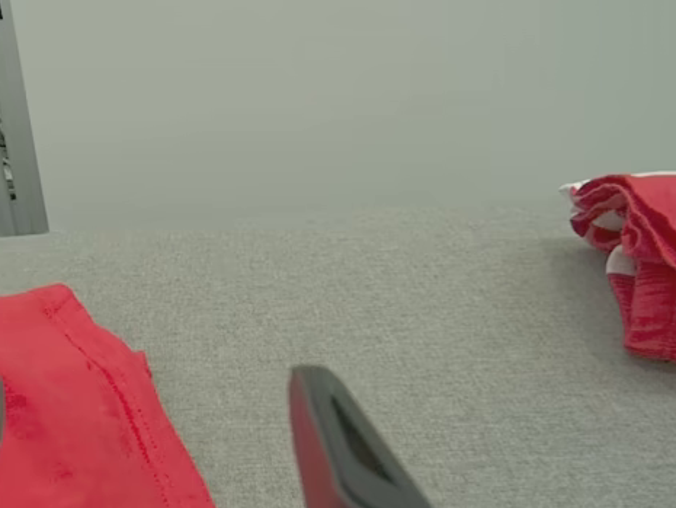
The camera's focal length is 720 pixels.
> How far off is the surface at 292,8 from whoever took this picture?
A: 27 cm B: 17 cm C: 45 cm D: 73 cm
D: 73 cm
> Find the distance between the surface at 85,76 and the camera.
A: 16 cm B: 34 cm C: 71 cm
C: 71 cm
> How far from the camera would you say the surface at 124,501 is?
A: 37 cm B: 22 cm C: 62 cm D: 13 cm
B: 22 cm
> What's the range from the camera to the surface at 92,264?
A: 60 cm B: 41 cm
B: 41 cm
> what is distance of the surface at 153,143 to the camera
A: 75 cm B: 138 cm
A: 75 cm
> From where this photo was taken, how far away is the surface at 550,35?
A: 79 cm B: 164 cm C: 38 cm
A: 79 cm
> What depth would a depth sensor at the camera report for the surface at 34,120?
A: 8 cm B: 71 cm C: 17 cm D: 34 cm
B: 71 cm
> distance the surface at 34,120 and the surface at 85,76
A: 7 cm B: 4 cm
A: 7 cm
